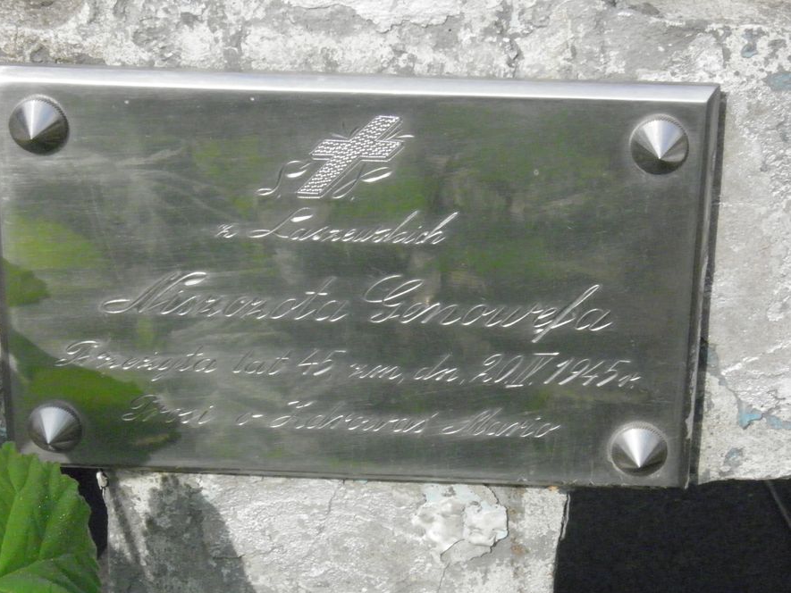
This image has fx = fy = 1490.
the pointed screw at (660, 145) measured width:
1.7 cm
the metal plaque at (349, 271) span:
21.0 cm
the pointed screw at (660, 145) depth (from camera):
43.0 cm
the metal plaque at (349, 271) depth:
44.9 cm
